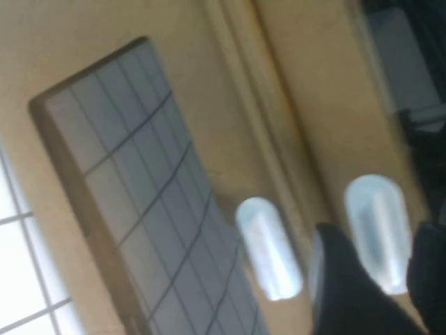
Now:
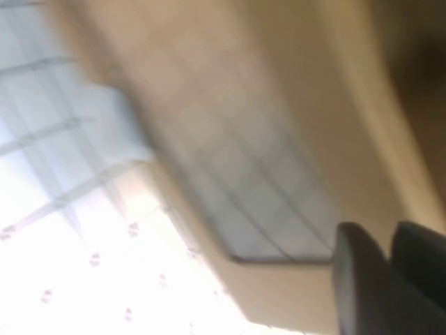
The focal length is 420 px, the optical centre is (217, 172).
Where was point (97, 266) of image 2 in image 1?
out of view
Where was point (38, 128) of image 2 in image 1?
out of view
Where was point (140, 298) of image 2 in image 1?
out of view
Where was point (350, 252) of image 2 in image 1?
on the gripper
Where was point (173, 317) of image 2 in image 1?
out of view
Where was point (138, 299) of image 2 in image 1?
out of view
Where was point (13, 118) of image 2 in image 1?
out of view
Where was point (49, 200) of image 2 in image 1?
out of view
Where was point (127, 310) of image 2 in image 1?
out of view
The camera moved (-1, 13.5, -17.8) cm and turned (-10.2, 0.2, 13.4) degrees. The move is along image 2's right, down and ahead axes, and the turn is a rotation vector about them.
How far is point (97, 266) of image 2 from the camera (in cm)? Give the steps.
Match in image 1: out of view, so can't triangulate
Depth by eye ≈ 31.1 cm
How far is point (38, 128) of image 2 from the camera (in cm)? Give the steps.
Match in image 1: out of view, so can't triangulate
Depth by eye ≈ 31.3 cm
